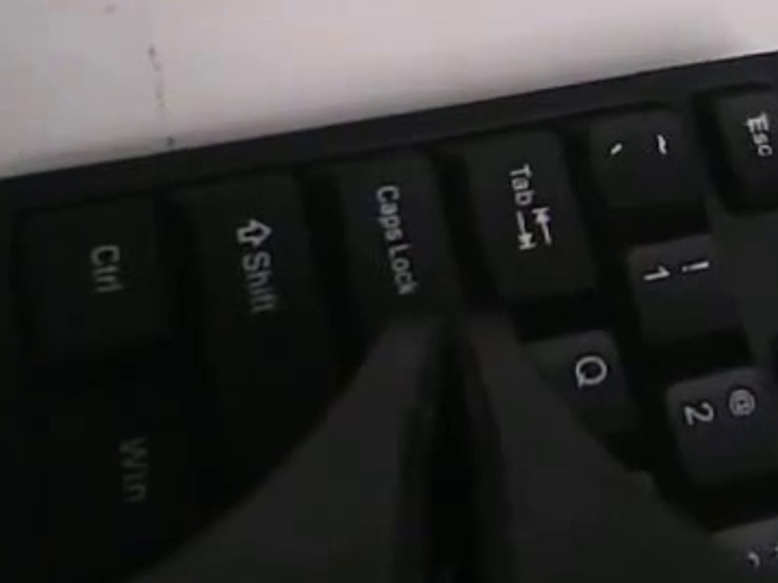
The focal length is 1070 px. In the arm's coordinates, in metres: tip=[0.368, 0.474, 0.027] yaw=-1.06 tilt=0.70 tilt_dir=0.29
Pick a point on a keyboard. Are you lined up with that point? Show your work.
Keyboard: at (124, 332)
Where the gripper would land, going straight down: (391, 457)
Gap right in the picture ≈ -0.037 m
Gap up in the picture ≈ 0.014 m
Picture right, in the arm's axes = (cos(yaw), sin(yaw)) = (cos(-1.06), sin(-1.06)) = (0.489, -0.872)
Picture up, in the arm's axes = (-sin(yaw), cos(yaw)) = (0.872, 0.489)
Move = gap right × picture right + gap up × picture up = -0.037 × (0.489, -0.872) + 0.014 × (0.872, 0.489) = (-0.006, 0.039) m
Goal = tip + move = (0.368, 0.474) + (-0.006, 0.039) = (0.362, 0.513) m
Distance to move = √((-0.006)² + 0.039²) = 0.039 m
Lined up (within 0.02 m)? 0.039 ≥ 0.02, so no
